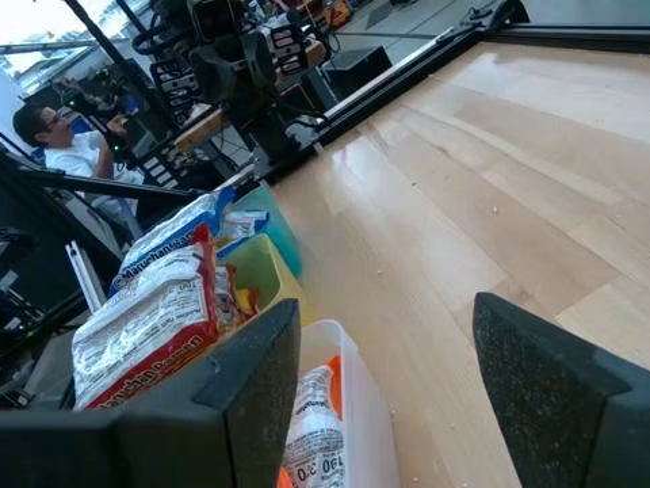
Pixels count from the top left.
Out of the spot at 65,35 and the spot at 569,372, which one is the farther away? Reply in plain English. Of the spot at 65,35 and the spot at 569,372, the more distant from the viewpoint is the spot at 65,35.
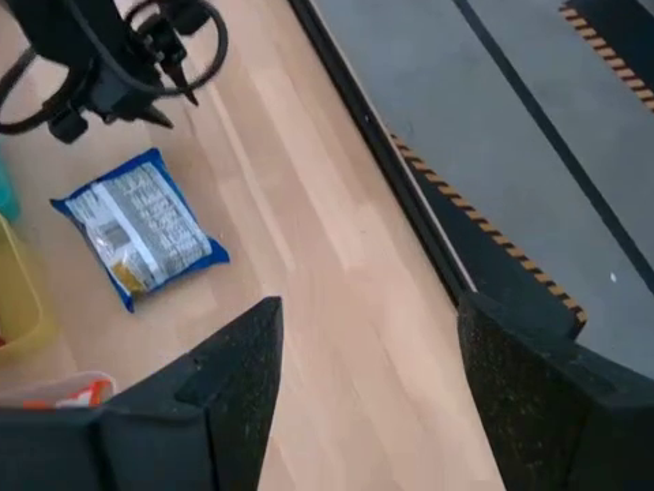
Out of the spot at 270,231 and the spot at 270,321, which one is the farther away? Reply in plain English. Of the spot at 270,231 and the spot at 270,321, the more distant from the viewpoint is the spot at 270,231.
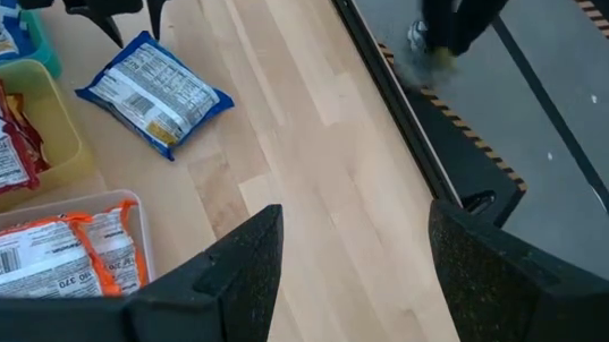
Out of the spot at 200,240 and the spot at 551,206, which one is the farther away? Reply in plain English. Of the spot at 200,240 and the spot at 551,206, the more distant from the viewpoint is the spot at 551,206.
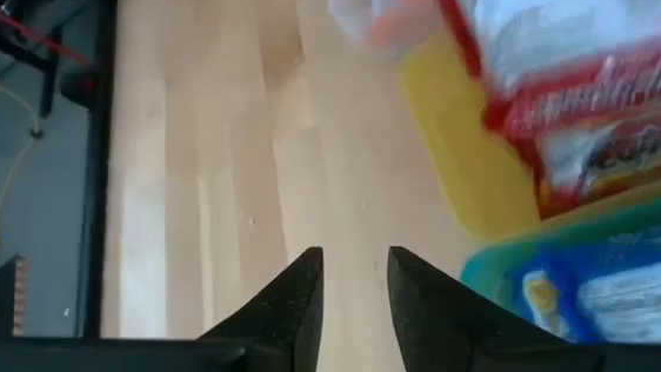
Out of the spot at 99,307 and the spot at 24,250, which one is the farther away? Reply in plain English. Of the spot at 99,307 and the spot at 24,250, the more distant from the viewpoint is the spot at 24,250.
